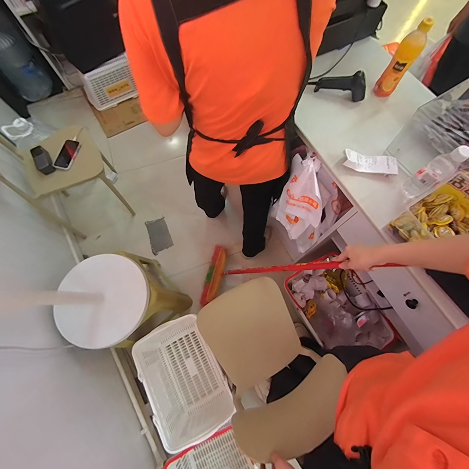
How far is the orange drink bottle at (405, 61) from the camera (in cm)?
72.3
